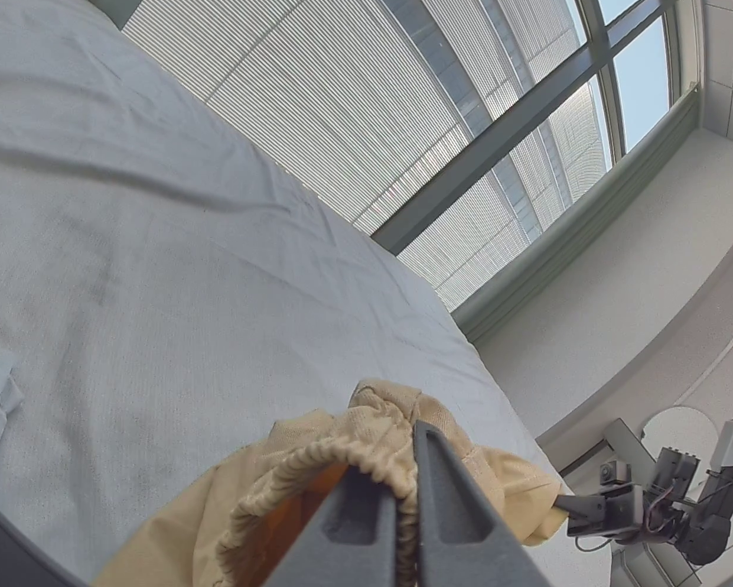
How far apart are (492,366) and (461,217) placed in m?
1.083

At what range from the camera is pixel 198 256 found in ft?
1.136

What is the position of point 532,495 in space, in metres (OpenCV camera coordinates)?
(0.153, 0.199, 0.240)

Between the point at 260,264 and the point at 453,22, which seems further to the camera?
the point at 453,22

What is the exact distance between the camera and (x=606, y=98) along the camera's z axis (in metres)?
1.286

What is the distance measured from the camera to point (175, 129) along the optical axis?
1.642 feet

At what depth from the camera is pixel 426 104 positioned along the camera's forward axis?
1142mm

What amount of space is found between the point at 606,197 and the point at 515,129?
930 mm

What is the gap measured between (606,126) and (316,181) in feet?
6.132

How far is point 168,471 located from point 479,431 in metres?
0.635

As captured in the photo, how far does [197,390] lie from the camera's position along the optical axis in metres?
0.237

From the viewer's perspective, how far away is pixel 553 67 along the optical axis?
1150mm

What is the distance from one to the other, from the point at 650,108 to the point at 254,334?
9.286ft

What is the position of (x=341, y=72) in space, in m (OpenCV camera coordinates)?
(-0.108, -0.805, 0.959)

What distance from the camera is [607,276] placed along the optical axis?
1.677 metres

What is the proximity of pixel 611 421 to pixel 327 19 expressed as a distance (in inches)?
118.37

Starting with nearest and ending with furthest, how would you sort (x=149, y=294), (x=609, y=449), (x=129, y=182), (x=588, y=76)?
1. (x=149, y=294)
2. (x=129, y=182)
3. (x=588, y=76)
4. (x=609, y=449)

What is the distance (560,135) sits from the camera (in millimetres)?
1364

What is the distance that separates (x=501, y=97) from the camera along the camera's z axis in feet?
3.965

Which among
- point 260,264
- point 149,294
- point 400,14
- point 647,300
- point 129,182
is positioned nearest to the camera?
point 149,294

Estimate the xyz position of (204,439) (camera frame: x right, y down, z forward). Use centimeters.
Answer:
(-12.5, 11.3, 21.2)

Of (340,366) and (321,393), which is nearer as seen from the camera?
(321,393)

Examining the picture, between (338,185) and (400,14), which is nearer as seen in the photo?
(400,14)
